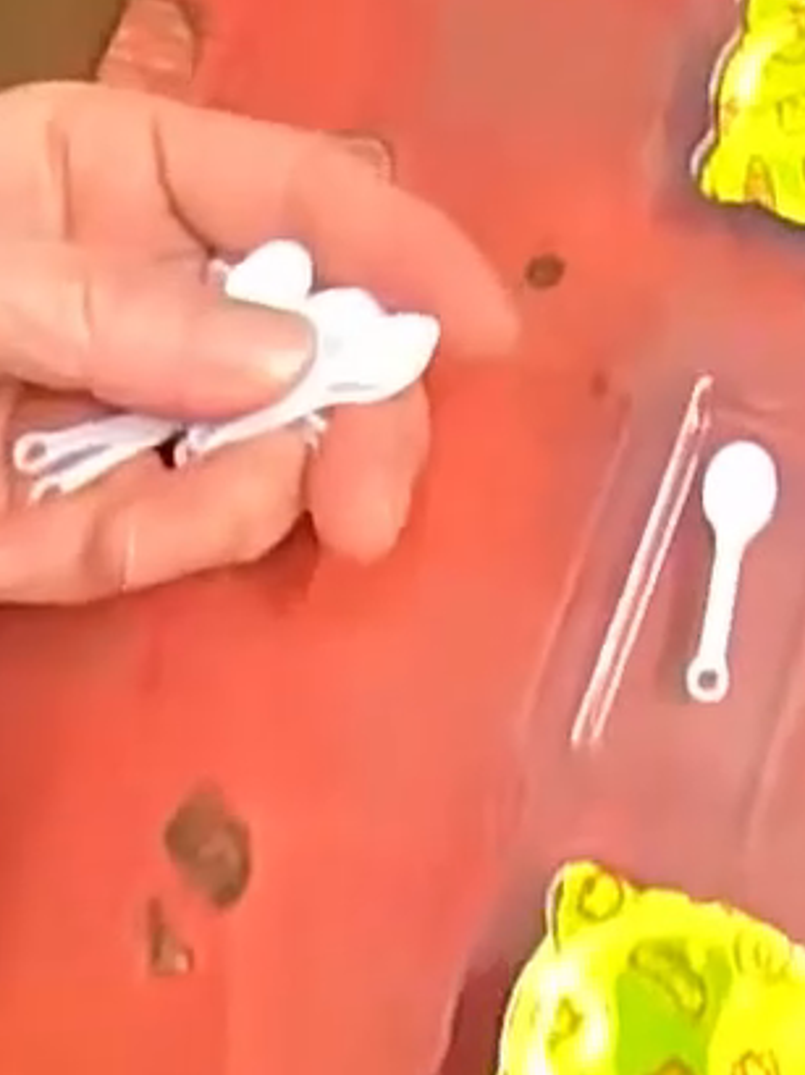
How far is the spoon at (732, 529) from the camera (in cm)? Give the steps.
Edges: (742, 438), (722, 700)
Real span parallel to the image plane ≈ 3.9 cm
Apparent span = √((742 - 722)² + (700 - 438)²) = 263 px
Focal length ≈ 1670 px
Distance = focal length × real span / apparent span = 1670 × 3.9 / 263 = 24.8 cm
